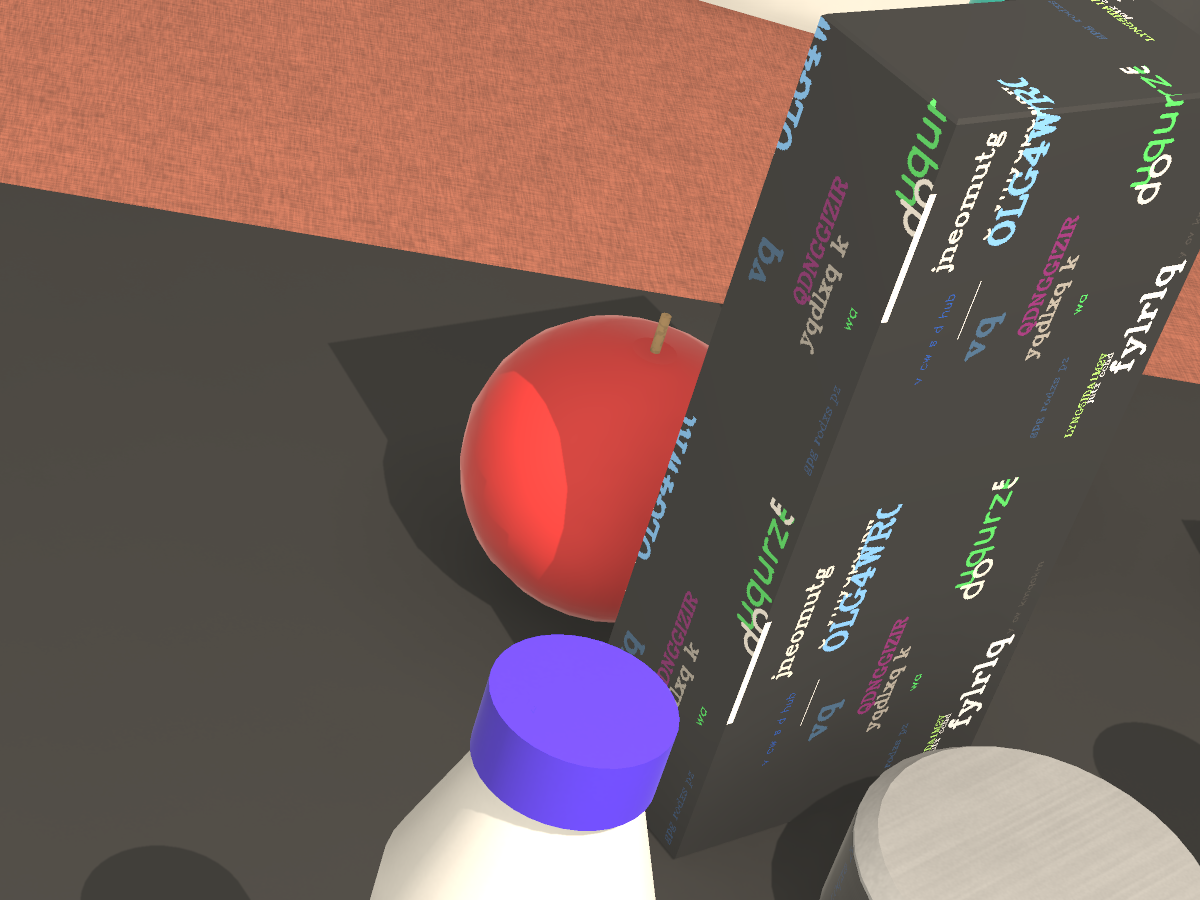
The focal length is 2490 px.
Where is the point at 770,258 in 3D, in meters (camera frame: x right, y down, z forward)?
(0.034, -0.038, 0.498)

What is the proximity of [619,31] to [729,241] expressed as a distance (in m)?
0.460

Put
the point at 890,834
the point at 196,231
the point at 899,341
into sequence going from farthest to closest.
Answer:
the point at 196,231
the point at 890,834
the point at 899,341

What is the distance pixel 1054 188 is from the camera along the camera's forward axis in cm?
48.1

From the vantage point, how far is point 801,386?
0.497 metres

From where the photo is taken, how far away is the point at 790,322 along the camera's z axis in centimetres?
49.6

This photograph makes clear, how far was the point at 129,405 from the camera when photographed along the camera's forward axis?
64.2 centimetres

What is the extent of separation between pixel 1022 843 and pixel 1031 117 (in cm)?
16.5

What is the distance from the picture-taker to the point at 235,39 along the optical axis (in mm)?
2701

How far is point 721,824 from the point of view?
55.9 centimetres

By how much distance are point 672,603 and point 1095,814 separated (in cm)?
10.6

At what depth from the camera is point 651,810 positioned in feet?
1.840

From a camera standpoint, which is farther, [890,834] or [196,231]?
[196,231]

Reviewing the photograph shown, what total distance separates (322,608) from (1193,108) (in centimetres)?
23.6

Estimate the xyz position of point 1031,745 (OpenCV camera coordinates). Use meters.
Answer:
(0.108, 0.074, 0.624)

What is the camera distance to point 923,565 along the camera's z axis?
0.540 metres

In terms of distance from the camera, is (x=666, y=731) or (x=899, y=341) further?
(x=899, y=341)
